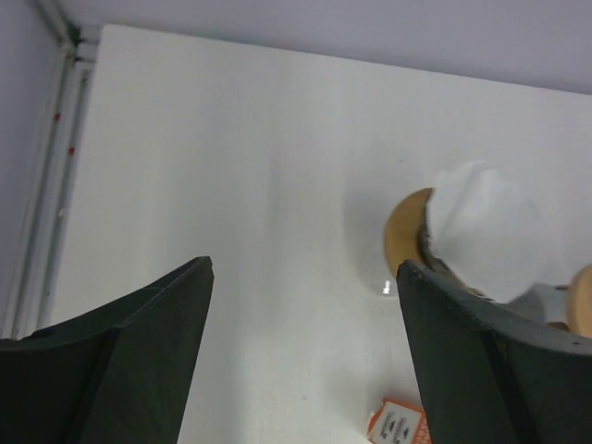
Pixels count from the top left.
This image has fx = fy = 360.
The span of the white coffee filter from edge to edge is 0.108 m.
